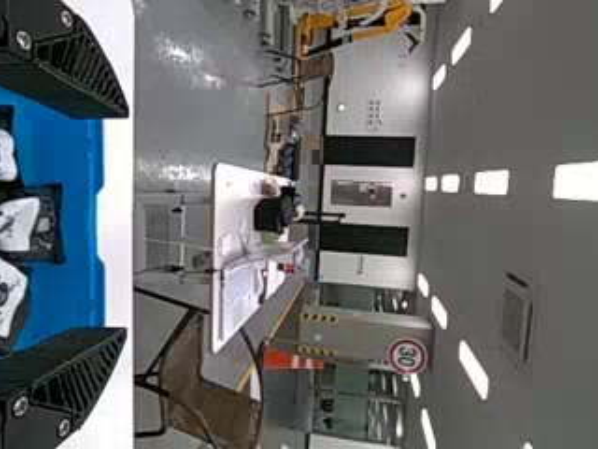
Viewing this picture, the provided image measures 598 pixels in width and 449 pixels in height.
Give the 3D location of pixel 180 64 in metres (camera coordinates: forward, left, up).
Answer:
(2.580, 0.776, 1.044)

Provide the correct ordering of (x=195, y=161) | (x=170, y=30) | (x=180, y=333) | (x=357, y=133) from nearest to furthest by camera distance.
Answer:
(x=180, y=333) → (x=170, y=30) → (x=195, y=161) → (x=357, y=133)

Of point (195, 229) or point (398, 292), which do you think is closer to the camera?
point (195, 229)

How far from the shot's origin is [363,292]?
9.606m

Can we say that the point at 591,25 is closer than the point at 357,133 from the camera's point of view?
Yes

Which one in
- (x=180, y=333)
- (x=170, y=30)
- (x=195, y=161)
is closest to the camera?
(x=180, y=333)

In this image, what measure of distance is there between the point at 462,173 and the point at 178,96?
4976mm

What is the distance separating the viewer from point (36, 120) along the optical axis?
41.8 centimetres

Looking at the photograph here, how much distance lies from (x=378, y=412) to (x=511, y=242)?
6.755 metres

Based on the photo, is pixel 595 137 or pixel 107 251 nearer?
pixel 107 251

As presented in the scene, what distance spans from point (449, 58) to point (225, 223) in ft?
25.175

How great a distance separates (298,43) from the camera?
18.718 feet

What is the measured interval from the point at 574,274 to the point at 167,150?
3047 millimetres

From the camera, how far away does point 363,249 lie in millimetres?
9522

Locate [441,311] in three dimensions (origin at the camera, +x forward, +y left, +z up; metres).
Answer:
(7.176, -2.462, -1.509)

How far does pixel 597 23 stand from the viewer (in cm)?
301.9

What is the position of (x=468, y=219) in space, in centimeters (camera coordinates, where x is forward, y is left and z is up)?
(589.3, -238.6, 6.6)

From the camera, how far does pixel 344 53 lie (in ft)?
30.605

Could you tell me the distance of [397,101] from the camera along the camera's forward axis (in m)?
9.331

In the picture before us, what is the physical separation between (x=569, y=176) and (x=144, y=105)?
3149mm

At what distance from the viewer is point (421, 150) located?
368.14 inches

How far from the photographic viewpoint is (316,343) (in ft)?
25.059

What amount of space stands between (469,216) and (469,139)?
1150mm
